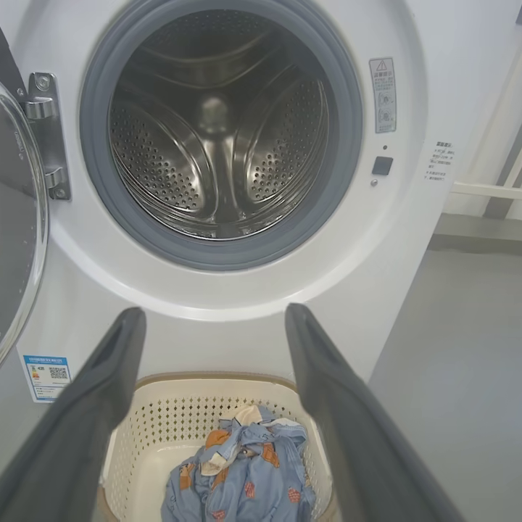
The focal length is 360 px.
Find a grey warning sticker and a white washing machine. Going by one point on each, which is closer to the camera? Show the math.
Grey warning sticker: at (380, 66), depth ~ 38.4 cm
White washing machine: at (242, 229), depth ~ 51.6 cm
Compare the depths: 38.4 < 51.6
Closer: grey warning sticker
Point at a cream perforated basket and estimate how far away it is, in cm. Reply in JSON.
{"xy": [181, 404], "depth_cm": 54.8}
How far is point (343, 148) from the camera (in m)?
0.428
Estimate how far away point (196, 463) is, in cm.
48.6
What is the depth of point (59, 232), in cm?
44.4
